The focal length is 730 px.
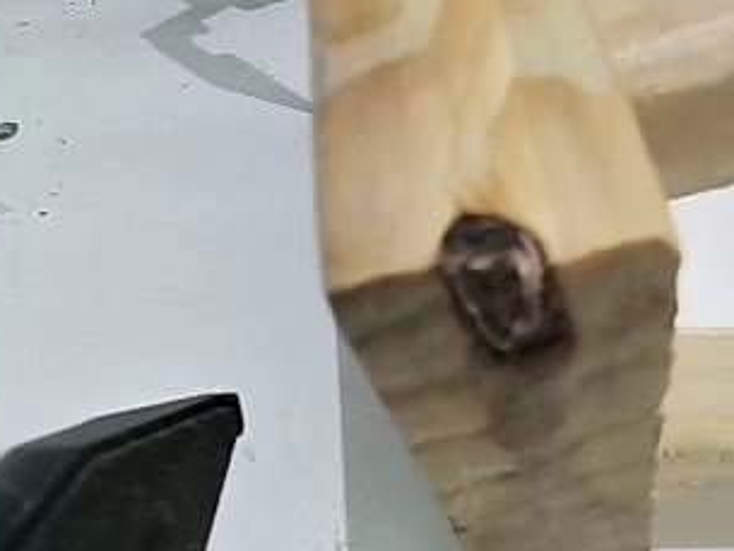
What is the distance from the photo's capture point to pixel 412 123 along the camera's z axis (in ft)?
0.223

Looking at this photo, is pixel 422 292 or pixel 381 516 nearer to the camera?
pixel 422 292

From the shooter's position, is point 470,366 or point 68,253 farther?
point 68,253

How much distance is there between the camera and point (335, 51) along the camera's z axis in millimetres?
76

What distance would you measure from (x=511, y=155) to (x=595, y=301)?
1.5 cm

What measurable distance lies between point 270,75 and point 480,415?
254mm

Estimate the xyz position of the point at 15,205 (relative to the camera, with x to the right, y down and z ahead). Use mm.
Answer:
(-114, -21, 274)

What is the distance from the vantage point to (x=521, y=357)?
2.51 inches

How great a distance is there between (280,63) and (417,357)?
261 mm

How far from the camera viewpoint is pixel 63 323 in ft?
0.773

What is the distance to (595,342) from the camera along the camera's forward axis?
6.2 cm

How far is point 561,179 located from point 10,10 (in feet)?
1.156

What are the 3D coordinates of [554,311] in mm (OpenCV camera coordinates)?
(16, 3, 60)

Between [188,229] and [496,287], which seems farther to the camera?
[188,229]

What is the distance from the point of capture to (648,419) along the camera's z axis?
0.070 meters

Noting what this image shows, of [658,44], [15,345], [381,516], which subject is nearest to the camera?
[658,44]

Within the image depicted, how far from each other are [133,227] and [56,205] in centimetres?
3.0

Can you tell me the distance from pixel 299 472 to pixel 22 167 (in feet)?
0.540

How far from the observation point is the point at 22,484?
7.1 cm

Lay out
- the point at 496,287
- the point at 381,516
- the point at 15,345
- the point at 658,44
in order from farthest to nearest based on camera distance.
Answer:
the point at 15,345
the point at 381,516
the point at 658,44
the point at 496,287

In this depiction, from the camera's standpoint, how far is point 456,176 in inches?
2.49

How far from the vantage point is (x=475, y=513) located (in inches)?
3.41

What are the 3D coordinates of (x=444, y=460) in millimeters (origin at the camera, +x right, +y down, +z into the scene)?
(8, 20, 76)
